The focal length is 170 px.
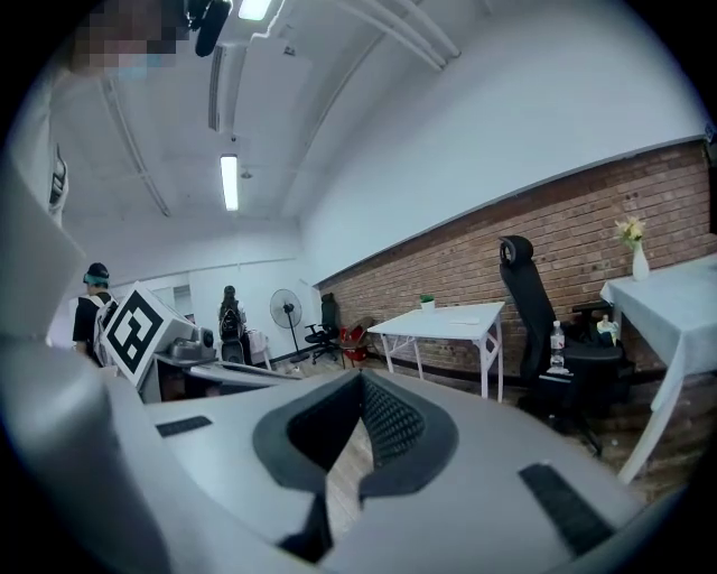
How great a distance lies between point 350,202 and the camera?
215.9 cm

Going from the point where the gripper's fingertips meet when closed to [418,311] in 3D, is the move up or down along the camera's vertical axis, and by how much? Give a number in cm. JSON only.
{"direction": "down", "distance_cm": 15.6}

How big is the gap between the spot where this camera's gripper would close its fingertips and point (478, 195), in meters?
1.386

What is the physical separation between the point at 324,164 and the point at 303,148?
0.429 metres

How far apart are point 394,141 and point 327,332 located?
9.747 ft

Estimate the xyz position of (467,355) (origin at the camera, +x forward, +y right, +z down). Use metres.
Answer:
(1.359, 0.978, 0.629)

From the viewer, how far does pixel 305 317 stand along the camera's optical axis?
3.696 m

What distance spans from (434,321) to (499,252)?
0.728 meters

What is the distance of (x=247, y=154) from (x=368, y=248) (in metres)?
2.344

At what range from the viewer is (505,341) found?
1.067m

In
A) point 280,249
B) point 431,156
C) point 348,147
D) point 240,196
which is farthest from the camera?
point 280,249

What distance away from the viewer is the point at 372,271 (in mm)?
2262

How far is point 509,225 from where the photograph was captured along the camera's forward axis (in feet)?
3.097

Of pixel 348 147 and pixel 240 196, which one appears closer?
pixel 348 147

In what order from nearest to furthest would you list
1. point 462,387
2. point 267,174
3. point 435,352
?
point 462,387
point 435,352
point 267,174

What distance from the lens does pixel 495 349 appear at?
2.717 feet

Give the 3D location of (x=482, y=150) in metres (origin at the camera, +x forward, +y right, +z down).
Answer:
(0.844, 0.848, -0.969)

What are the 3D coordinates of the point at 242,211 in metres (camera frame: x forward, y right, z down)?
(3.089, -2.631, -1.691)

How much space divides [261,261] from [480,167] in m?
3.929

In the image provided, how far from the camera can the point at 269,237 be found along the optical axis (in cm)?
353.5

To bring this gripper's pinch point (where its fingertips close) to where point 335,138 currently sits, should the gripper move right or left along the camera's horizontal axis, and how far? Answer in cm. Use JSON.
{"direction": "left", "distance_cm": 36.8}

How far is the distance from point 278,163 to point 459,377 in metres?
3.820

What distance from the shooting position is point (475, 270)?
1.209 m

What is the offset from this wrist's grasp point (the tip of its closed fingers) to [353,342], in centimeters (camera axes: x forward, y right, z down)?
(224.2, -11.5, 72.5)

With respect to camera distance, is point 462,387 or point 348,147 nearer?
point 462,387

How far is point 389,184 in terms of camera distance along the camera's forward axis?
1585 millimetres

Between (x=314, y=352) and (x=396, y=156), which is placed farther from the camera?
(x=314, y=352)
